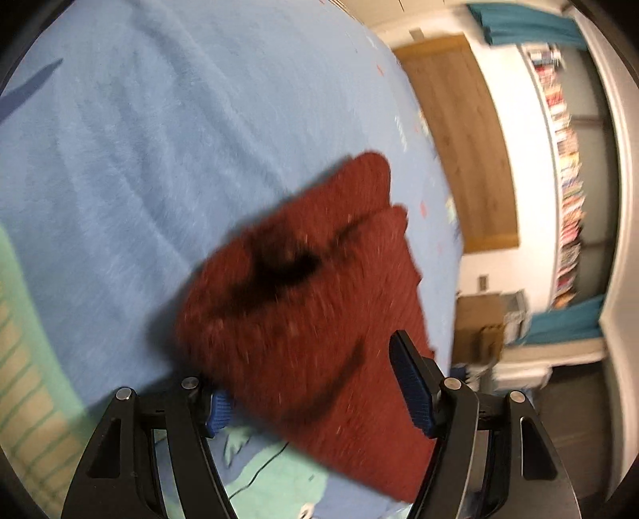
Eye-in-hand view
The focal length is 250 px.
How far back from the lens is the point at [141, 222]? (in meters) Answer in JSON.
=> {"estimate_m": 0.071}
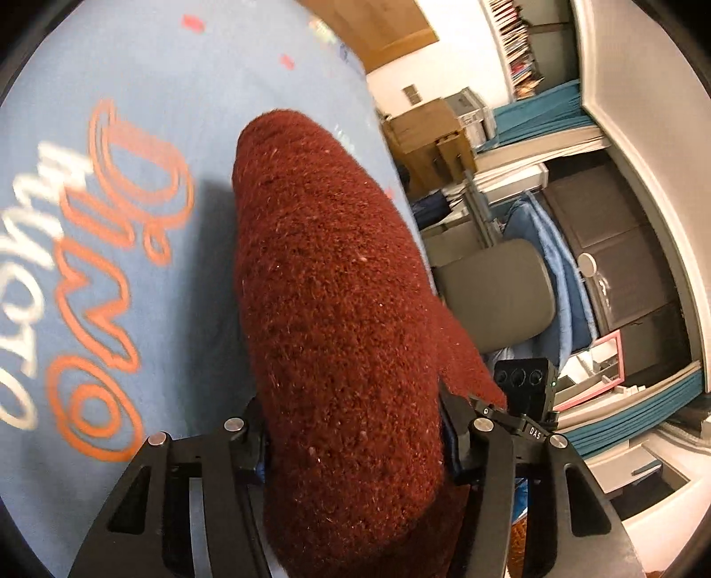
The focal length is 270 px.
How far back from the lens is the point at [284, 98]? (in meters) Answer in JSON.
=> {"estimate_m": 0.313}
